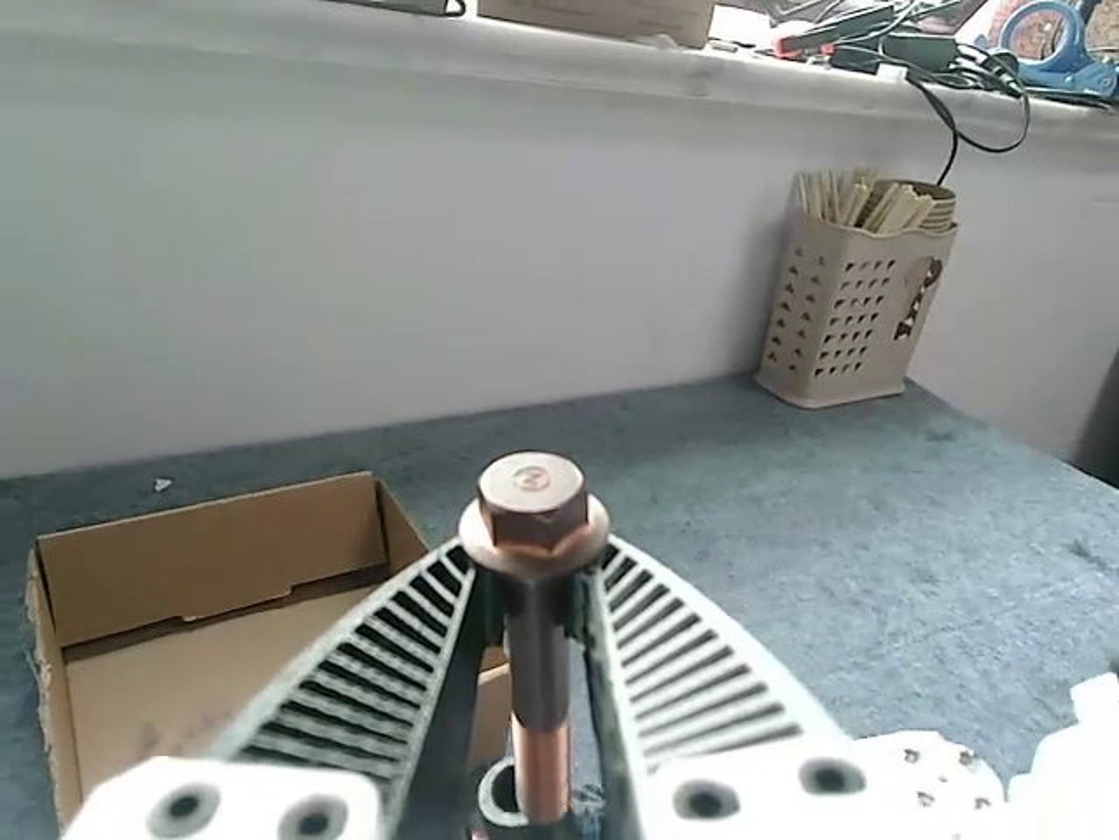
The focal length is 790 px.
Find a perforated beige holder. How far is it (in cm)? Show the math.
Location: (857, 289)
Endpoints: (835, 403), (871, 235)
Size in pixels = √((871 − 835)² + (403 − 235)²) = 172 px
Physical size ≈ 14.8 cm
Distance from the camera = focal length × physical size ÷ size in pixels = 790 × 14.8 ÷ 172 = 68.0 cm
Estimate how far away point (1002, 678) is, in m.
0.413
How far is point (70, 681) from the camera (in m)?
0.330
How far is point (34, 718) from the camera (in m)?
0.316
